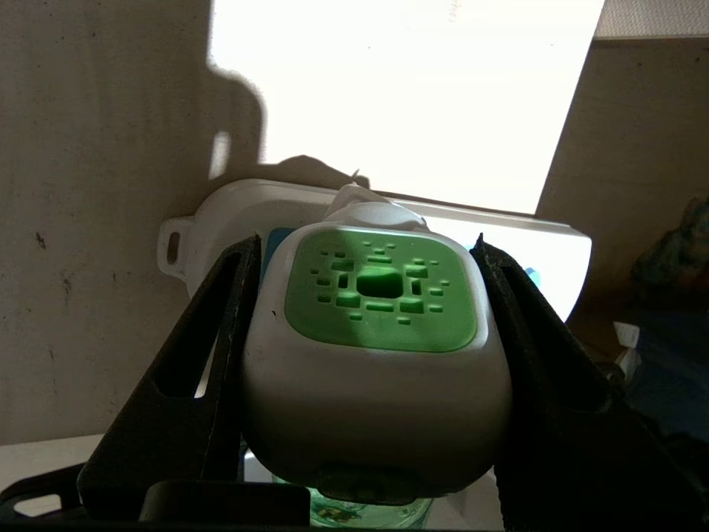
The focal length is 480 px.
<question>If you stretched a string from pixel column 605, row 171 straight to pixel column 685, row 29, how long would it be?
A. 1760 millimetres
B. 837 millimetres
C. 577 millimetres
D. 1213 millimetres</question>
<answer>D. 1213 millimetres</answer>
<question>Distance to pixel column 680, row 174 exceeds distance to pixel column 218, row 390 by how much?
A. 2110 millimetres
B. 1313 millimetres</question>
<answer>B. 1313 millimetres</answer>
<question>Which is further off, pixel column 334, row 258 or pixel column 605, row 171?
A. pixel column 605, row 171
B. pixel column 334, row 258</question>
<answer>A. pixel column 605, row 171</answer>
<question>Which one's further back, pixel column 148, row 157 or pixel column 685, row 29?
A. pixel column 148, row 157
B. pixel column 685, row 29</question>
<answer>B. pixel column 685, row 29</answer>
